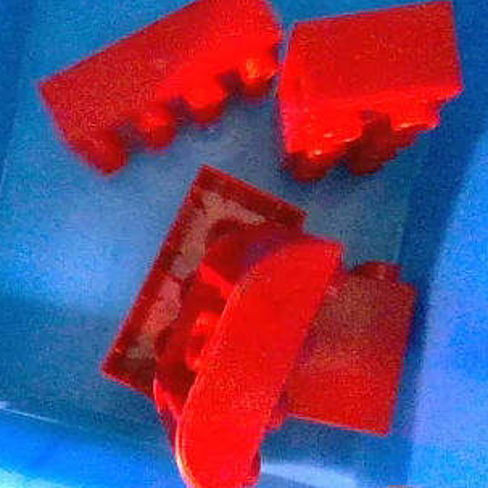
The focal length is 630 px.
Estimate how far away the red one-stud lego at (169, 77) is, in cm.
15.6
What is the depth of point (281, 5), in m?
0.193
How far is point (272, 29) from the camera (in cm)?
15.5
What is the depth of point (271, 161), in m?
0.193
